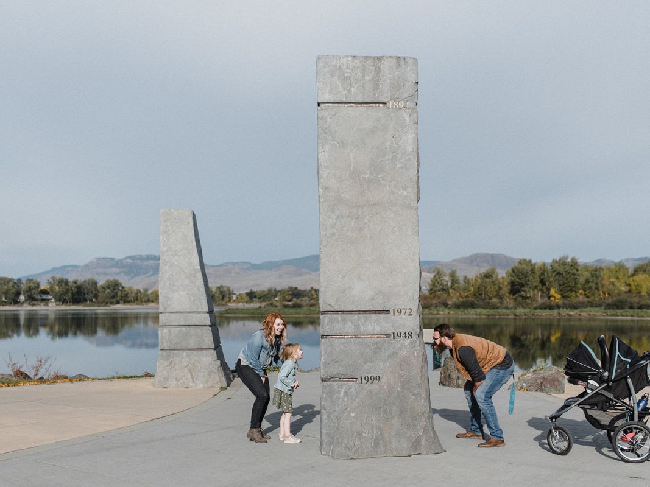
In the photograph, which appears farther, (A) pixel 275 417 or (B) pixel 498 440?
(A) pixel 275 417

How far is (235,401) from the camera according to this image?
11843 mm

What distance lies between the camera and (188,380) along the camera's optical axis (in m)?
14.1

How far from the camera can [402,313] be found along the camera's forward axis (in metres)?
7.50

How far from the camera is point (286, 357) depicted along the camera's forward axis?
829 centimetres

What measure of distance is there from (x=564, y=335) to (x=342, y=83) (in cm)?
4407

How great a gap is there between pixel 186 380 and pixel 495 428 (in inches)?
331

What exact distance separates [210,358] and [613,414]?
9231mm

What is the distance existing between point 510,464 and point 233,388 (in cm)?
811

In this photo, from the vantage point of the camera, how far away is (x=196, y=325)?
14.4 m

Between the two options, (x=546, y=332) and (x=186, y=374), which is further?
(x=546, y=332)

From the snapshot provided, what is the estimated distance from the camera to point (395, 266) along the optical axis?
759 cm

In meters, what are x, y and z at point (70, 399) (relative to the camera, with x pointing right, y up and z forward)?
(-5.23, -3.20, 12.45)

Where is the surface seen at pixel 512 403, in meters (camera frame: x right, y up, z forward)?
(2.48, -2.12, 7.93)

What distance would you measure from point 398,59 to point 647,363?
4.80 m

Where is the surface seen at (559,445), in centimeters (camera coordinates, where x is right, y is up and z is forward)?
(288, -248, 737)

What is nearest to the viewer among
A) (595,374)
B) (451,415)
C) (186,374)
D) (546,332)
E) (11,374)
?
(595,374)

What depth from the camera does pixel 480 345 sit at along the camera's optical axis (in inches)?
309

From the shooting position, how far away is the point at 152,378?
662 inches

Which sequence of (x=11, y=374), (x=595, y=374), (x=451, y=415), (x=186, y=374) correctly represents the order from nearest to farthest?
1. (x=595, y=374)
2. (x=451, y=415)
3. (x=186, y=374)
4. (x=11, y=374)

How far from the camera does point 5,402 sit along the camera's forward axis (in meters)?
11.7

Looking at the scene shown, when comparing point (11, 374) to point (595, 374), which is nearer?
point (595, 374)

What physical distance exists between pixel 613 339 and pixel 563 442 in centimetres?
141
